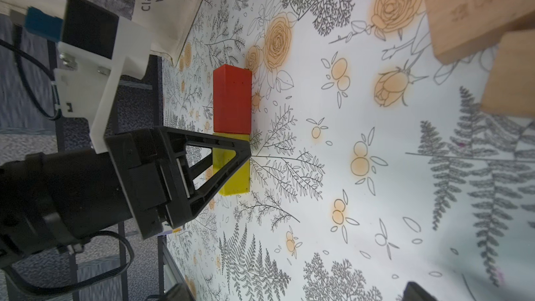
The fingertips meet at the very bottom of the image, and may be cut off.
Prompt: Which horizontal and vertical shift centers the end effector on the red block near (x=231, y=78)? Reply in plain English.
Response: Move 61 mm to the left and 66 mm up.

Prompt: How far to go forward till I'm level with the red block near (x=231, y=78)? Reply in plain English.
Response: Around 163 mm forward.

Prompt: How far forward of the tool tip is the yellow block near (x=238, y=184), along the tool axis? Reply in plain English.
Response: 135 mm ahead.

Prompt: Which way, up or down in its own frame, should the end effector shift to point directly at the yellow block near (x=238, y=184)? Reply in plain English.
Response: To aim directly at the yellow block near (x=238, y=184), the end effector must shift, in its own frame, down.

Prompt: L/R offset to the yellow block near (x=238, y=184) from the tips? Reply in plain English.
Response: Just about 58 mm to the left.

